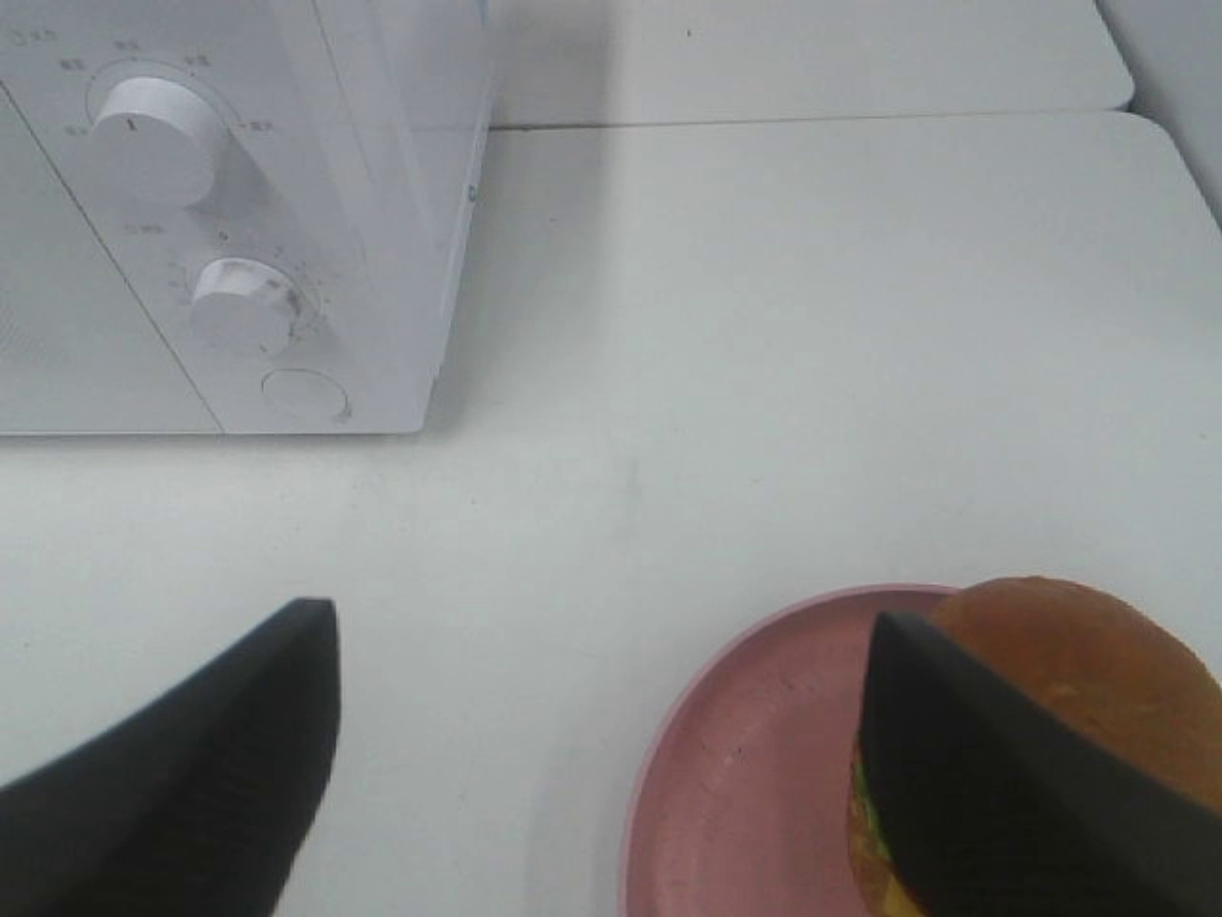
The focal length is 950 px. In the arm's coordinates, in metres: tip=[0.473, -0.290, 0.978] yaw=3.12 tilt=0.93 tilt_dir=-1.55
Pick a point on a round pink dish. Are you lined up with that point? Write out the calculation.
Round pink dish: at (739, 807)
Where the gripper would land if lowered vertically: (633, 891)
Gap right in the image ≈ 0.037 m
Gap up in the image ≈ 0.027 m
Image right, in the arm's axes = (cos(yaw), sin(yaw)) = (cos(3.12), sin(3.12)) = (-1.000, 0.022)
Image up, in the arm's axes = (-sin(yaw), cos(yaw)) = (-0.022, -1.000)
Move = gap right · image right + gap up · image up = 0.037 · (-1.000, 0.022) + 0.027 · (-0.022, -1.000) = (-0.038, -0.026) m
Target = tip + move = (0.473, -0.290) + (-0.038, -0.026) = (0.435, -0.316) m
Distance to move = √((-0.038)² + (-0.026)²) = 0.046 m
Lined up (within 0.02 m)? 0.046 ≥ 0.02, so no
